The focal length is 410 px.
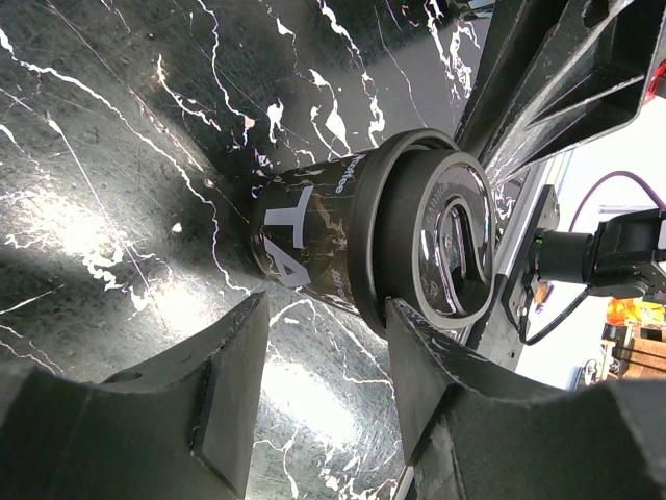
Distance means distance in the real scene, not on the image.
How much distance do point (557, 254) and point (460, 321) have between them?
39.1 cm

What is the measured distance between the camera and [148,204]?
17.7cm

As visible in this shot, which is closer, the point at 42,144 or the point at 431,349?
the point at 431,349

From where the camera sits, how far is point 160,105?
0.177m

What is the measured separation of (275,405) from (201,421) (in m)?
0.178

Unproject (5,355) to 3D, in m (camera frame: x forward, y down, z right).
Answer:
(0.145, 0.037, -0.119)

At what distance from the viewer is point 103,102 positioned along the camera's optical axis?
161 millimetres

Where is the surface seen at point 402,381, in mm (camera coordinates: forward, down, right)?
(117, 37, 20)

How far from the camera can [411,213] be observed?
0.138 meters

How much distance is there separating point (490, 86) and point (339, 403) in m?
0.216

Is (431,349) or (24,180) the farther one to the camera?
(24,180)

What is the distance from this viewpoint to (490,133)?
0.179m

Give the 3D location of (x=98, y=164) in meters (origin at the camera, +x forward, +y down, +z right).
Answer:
(0.161, -0.036, -0.095)

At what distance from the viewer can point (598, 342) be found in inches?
35.43

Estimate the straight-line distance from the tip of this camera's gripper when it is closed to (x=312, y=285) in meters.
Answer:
0.026

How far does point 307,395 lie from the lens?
258 mm

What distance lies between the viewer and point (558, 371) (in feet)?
2.221

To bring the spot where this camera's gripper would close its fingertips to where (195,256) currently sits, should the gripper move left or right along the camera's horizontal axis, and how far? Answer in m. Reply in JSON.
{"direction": "left", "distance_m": 0.065}

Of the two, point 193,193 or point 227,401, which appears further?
point 193,193

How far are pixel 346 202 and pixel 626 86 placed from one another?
0.438ft

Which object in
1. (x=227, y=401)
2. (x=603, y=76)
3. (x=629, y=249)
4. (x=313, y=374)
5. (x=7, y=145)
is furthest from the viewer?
(x=629, y=249)

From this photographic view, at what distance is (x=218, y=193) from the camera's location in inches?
7.90

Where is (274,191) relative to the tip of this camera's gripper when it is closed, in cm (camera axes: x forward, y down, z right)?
(4.4, -4.9, -2.7)

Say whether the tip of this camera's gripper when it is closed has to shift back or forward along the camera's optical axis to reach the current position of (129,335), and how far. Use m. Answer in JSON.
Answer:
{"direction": "forward", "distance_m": 0.027}

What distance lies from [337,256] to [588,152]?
71.0cm

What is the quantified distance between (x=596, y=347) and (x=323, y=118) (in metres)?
0.915

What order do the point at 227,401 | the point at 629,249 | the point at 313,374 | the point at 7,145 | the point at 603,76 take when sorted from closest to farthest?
the point at 227,401 → the point at 7,145 → the point at 603,76 → the point at 313,374 → the point at 629,249
